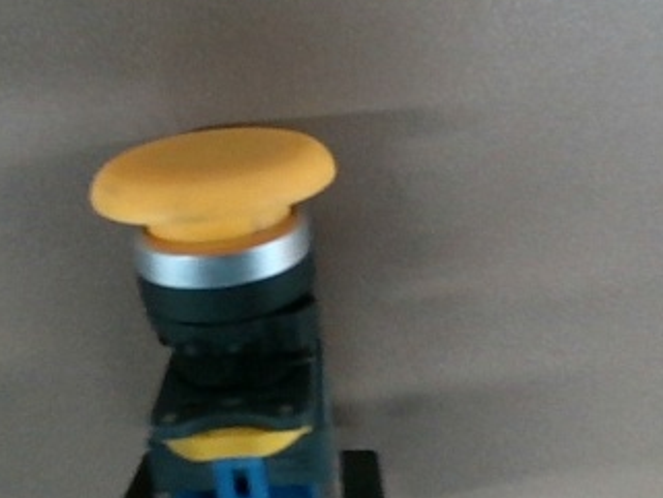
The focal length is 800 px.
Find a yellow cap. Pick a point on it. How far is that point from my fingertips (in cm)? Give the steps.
Where the fingertips would meet: pixel (259, 495), depth ≈ 16.4 cm
Yellow cap: pixel (209, 180), depth ≈ 12.3 cm
Ahead = object depth − fingertip depth = 12.3 − 16.4 = -4.1 cm
Right of the fingertips ≈ -0.5 cm
Down from the fingertips ≈ -6.3 cm
Total distance = √(ahead² + right² + down²) = √((-4.1)² + (-0.5)² + (-6.3)²) = 7.5 cm
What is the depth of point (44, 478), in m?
0.169
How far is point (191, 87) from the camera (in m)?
0.142
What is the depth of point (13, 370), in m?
0.160
